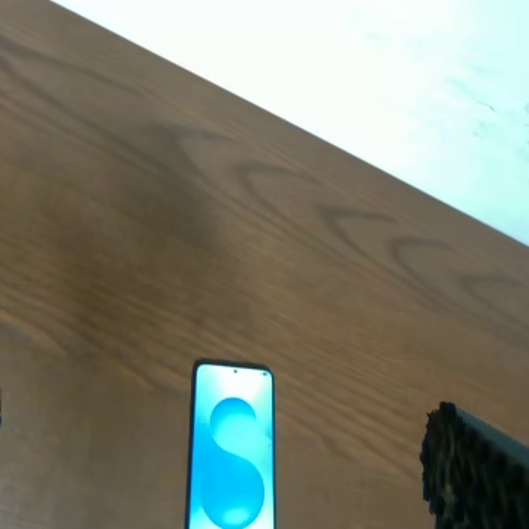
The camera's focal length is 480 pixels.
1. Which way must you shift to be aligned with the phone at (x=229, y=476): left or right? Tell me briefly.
Right, judging by the image.
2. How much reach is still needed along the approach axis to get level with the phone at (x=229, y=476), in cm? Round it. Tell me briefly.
20 cm along the approach axis.
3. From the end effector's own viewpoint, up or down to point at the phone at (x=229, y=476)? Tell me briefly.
I'd say down.
